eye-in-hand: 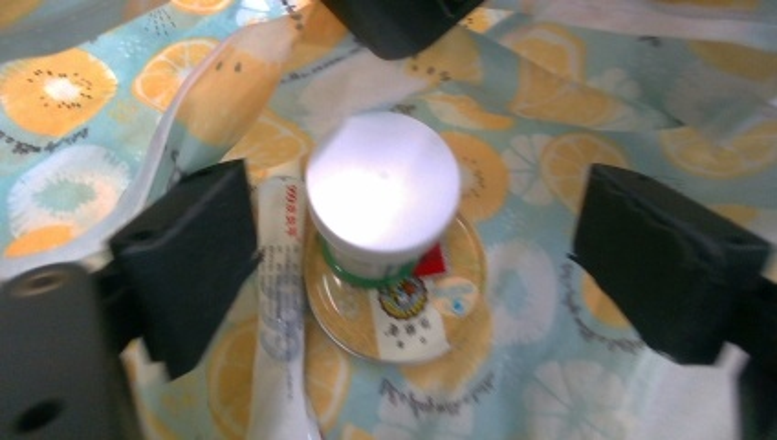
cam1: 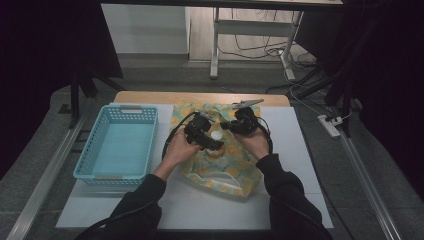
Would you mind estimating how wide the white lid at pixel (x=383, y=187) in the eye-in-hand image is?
Around 44 mm, I'd say.
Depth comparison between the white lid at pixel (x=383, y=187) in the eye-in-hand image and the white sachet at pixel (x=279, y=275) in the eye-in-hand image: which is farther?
The white sachet is further away.
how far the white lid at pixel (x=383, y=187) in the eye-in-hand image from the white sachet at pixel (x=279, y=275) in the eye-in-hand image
Somewhere around 65 mm.
